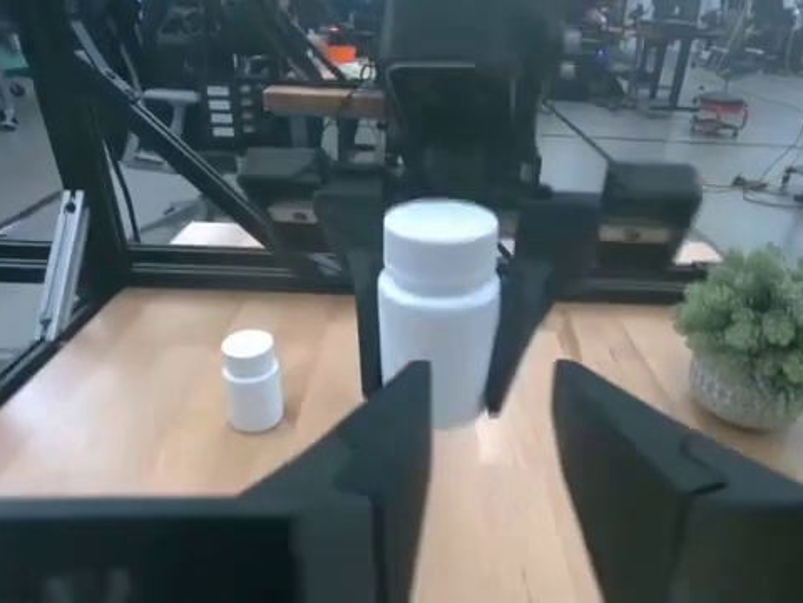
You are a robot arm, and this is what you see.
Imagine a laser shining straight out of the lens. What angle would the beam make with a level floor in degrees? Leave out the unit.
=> 31
